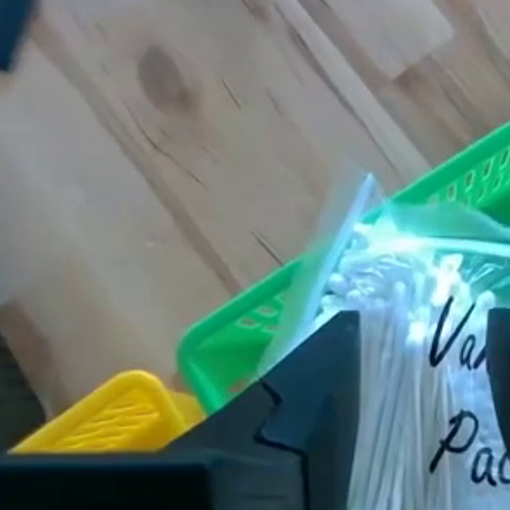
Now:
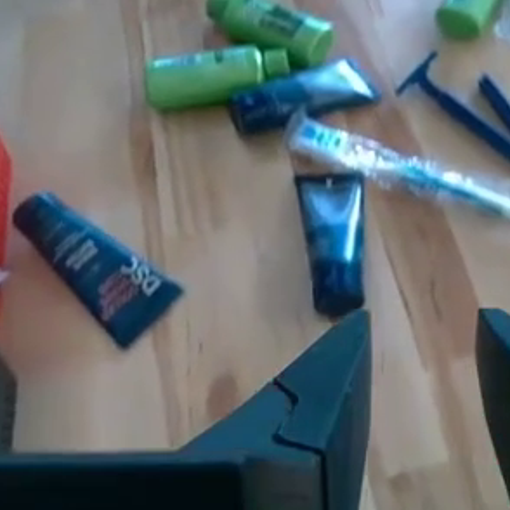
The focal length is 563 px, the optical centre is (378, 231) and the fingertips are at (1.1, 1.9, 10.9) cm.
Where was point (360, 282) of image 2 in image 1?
out of view
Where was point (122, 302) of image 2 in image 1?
out of view
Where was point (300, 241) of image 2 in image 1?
out of view
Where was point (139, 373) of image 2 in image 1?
[45, 92]
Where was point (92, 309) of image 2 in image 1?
out of view
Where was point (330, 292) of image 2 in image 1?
out of view
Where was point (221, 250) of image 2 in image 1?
out of view
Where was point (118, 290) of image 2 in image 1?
out of view
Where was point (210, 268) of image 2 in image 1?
out of view
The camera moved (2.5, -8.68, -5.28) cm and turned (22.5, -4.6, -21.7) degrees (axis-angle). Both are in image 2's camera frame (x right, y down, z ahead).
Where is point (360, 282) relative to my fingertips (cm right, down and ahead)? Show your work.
In image 1: out of view, so can't triangulate
Depth by eye ≈ 31.7 cm
Right of the camera = (x − centre x) × depth ÷ focal length = (360 − 378) × 31.7 ÷ 563 = -1.0 cm
Down from the camera = (y − centre y) × depth ÷ focal length = (282 − 231) × 31.7 ÷ 563 = 2.9 cm
Offset = (right, down, depth) − fingertips = (-1.0, 2.9, 31.7) − (1.1, 1.9, 10.9) = (-2.1, 1.0, 20.8) cm
If I closed now, would that point be between the fingertips? no
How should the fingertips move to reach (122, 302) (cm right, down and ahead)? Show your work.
In image 1: out of view, so can't triangulate
Depth by eye ≈ 31.7 cm
Right of the camera ≈ -14.6 cm
Down from the camera ≈ 4.1 cm
Offset = (right, down, depth) − fingertips = (-14.6, 4.1, 31.7) − (1.1, 1.9, 10.9) = (-15.7, 2.2, 20.8) cm
If I closed now, would that point be between the fingertips? no
